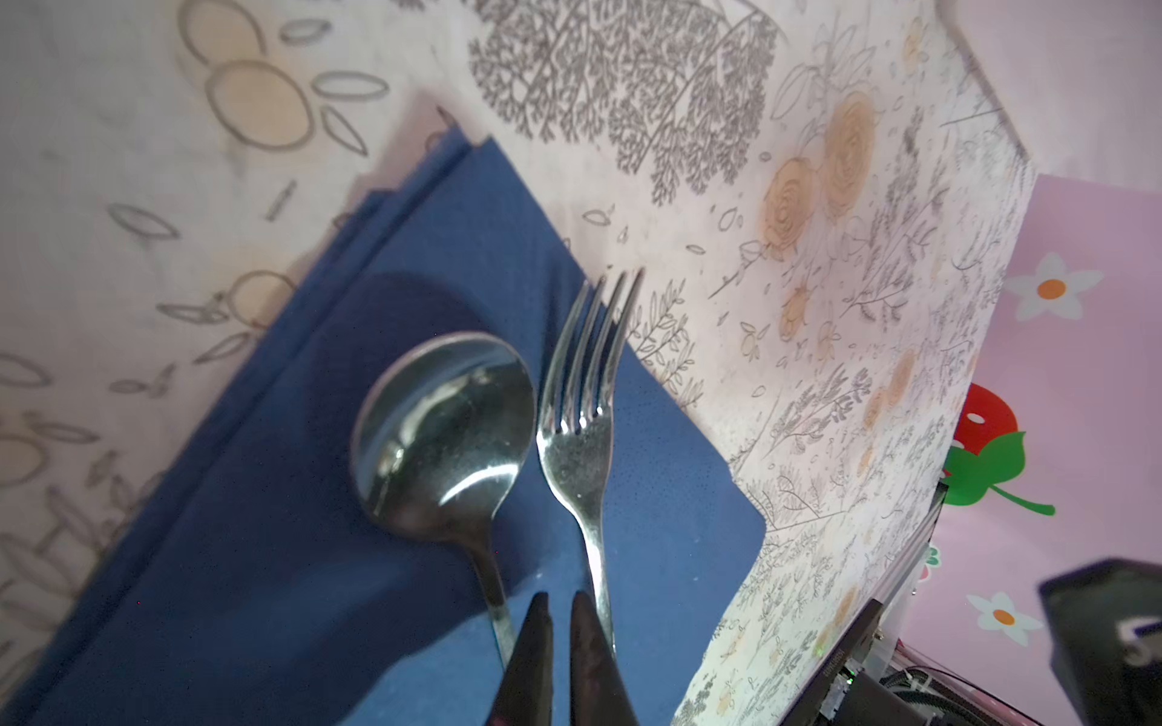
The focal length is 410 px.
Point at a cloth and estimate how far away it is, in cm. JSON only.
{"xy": [256, 611], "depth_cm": 6.7}
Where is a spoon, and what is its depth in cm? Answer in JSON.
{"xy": [442, 437], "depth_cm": 6.9}
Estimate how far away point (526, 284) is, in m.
0.082
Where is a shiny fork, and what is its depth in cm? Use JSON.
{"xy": [575, 429], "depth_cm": 9.7}
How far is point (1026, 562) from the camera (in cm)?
47.5
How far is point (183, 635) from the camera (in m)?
0.062
